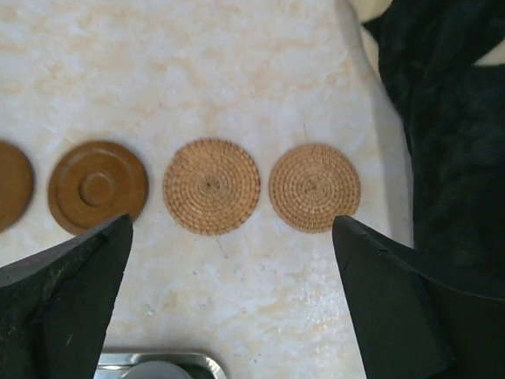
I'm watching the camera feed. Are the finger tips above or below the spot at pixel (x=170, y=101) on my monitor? The finger tips appear below the spot at pixel (x=170, y=101) in the image.
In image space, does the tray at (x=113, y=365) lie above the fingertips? No.
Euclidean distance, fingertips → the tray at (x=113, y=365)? 290 mm from the fingertips.
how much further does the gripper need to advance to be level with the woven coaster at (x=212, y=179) I'd say 158 mm.
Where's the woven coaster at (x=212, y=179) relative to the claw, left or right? My answer: left.
